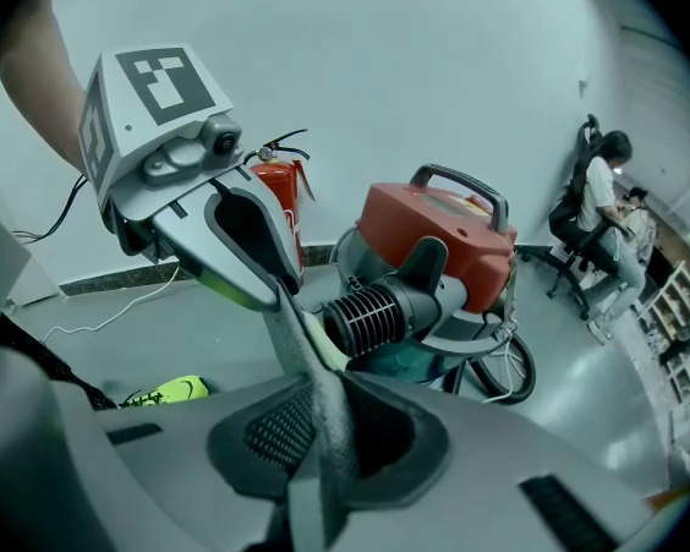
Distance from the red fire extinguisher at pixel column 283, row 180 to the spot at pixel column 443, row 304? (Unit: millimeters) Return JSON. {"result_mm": 431}
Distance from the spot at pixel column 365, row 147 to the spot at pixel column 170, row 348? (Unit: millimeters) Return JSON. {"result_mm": 868}
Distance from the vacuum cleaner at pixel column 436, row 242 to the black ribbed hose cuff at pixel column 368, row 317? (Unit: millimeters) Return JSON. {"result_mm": 75}
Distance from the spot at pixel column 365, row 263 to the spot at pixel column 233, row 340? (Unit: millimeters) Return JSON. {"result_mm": 480}
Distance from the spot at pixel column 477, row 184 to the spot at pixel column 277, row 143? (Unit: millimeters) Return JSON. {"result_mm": 427}
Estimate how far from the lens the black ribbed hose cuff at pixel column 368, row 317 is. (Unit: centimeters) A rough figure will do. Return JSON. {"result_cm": 14}
